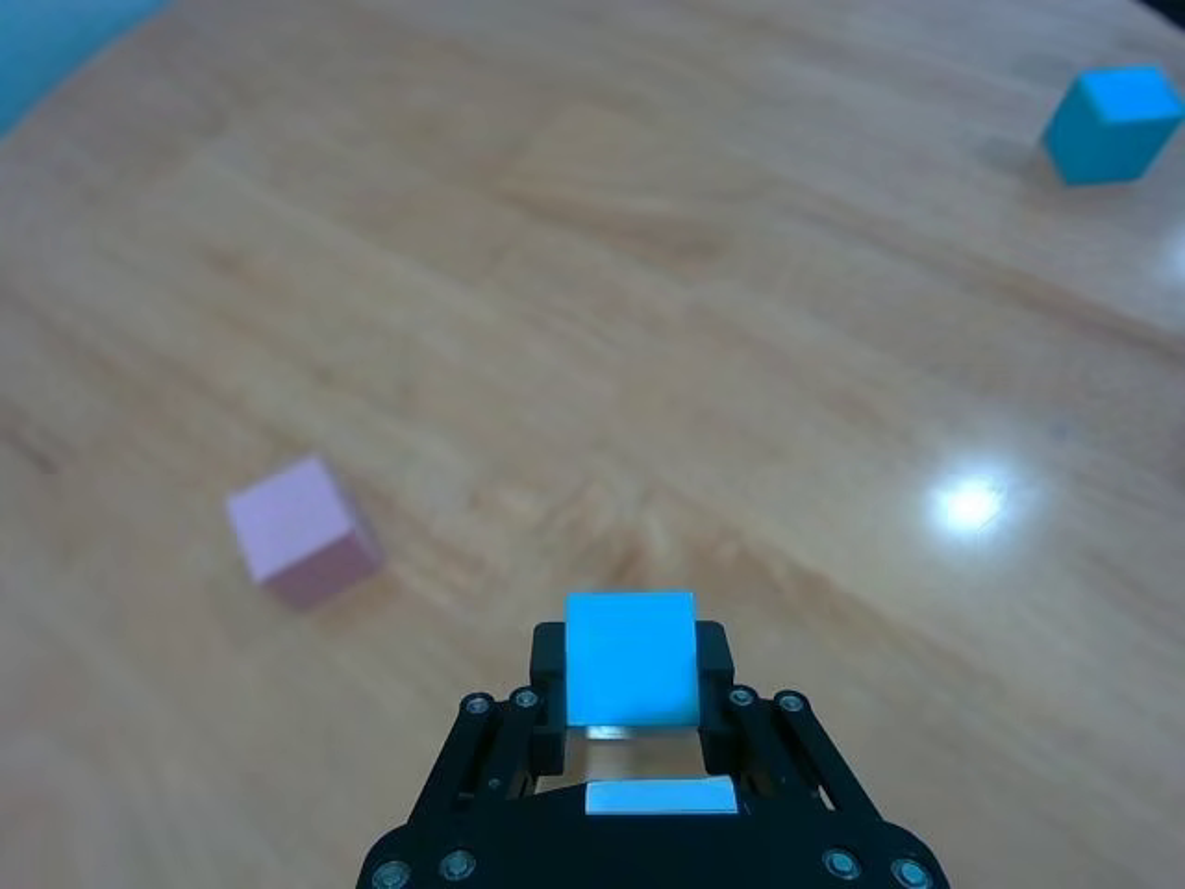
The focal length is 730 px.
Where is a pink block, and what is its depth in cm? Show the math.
Position in the image: (306, 541)
Opposite edges: (271, 477), (332, 594)
Apparent size = √((332 - 271)² + (594 - 477)²) = 132 px
True size ≈ 4.0 cm
Distance from the camera = focal length · true size / apparent size = 730 · 4.0 / 132 = 22.1 cm
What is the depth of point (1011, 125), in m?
0.313
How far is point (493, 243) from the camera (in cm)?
29.6
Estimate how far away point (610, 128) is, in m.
0.326
